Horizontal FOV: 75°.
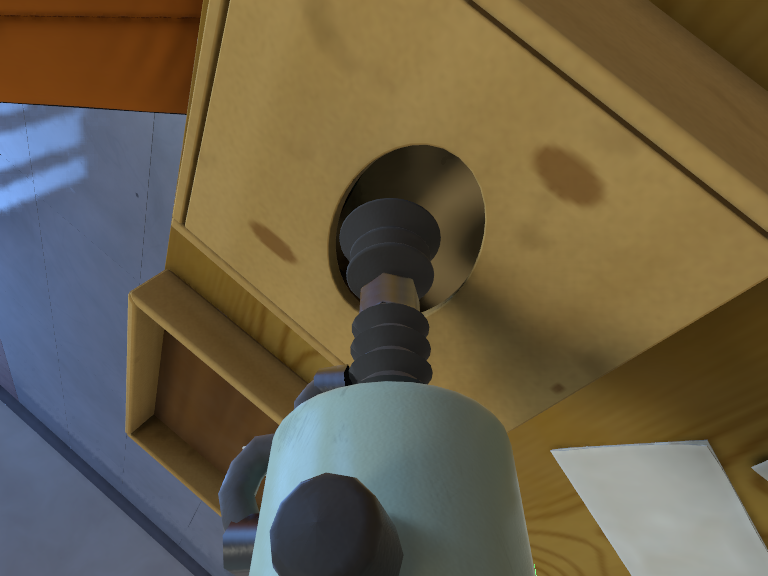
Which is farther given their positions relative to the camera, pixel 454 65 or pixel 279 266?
pixel 279 266

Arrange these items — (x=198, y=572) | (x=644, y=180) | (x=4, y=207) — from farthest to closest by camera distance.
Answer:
1. (x=198, y=572)
2. (x=4, y=207)
3. (x=644, y=180)

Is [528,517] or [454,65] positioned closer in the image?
[454,65]

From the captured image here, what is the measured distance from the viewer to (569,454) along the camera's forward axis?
24.0 cm

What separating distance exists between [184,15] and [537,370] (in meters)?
0.583

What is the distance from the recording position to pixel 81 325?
2.575 m

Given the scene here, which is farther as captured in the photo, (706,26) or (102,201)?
(102,201)

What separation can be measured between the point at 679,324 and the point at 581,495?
0.184 m

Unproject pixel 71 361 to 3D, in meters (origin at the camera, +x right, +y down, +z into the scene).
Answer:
(-1.846, 0.434, 2.968)

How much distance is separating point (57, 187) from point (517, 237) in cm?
225.7

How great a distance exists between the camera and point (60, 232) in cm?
212.2

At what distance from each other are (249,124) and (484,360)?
0.282ft

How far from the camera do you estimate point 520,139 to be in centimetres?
9.6

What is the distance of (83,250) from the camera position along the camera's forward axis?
6.901ft

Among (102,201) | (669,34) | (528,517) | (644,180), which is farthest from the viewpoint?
(102,201)

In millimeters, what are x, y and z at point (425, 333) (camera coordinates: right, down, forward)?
(9, 9, 104)

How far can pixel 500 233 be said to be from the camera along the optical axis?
0.358ft

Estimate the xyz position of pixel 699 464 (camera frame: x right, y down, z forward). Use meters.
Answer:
(0.129, 0.072, 0.206)

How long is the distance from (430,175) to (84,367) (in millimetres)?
3306

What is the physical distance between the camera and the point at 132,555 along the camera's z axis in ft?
12.987

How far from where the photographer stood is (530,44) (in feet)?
0.284

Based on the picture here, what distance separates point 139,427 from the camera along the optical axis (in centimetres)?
48.1

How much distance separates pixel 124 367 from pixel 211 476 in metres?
2.421
